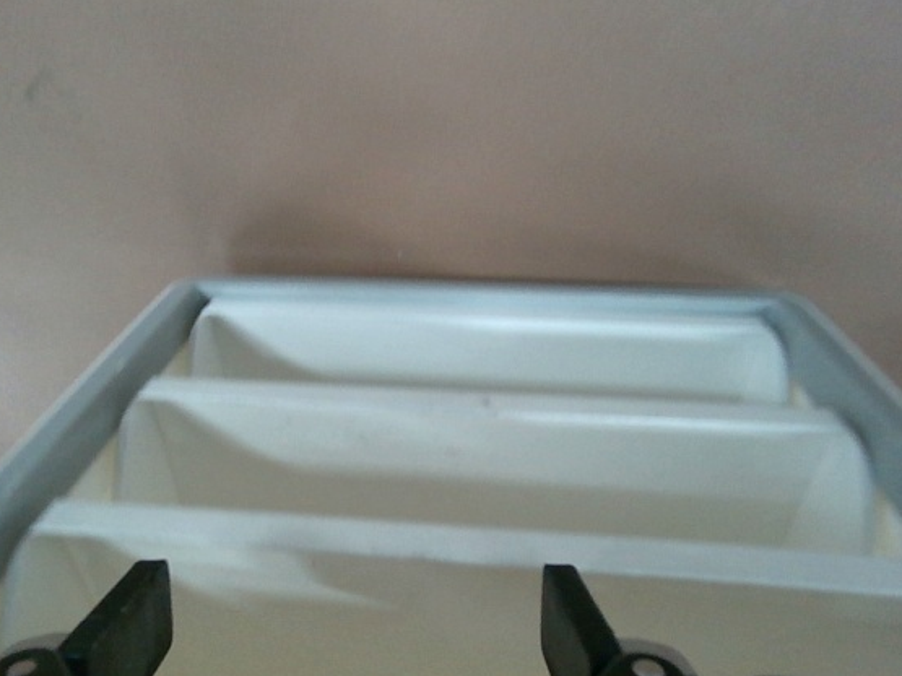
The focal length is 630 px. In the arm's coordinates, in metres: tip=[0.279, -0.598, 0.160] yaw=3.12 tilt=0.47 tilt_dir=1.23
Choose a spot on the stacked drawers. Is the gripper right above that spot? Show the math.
Stacked drawers: pixel (457, 436)
Where the gripper would land: (363, 572)
Error right in the picture ≈ 0.021 m
Error up in the picture ≈ -0.002 m
Picture right, in the arm's axes = (cos(yaw), sin(yaw)) = (cos(3.12), sin(3.12)) = (-1.000, 0.022)
Picture up, in the arm's axes = (-sin(yaw), cos(yaw)) = (-0.022, -1.000)
Move = error right × picture right + error up × picture up = 0.021 × (-1.000, 0.022) + (-0.002) × (-0.022, -1.000) = (-0.021, 0.002) m
Target = tip + move = (0.279, -0.598) + (-0.021, 0.002) = (0.258, -0.596) m
Length of the move = √((-0.021)² + 0.002²) = 0.021 m
Lined up (within 0.02 m)? 0.021 ≥ 0.02, so no
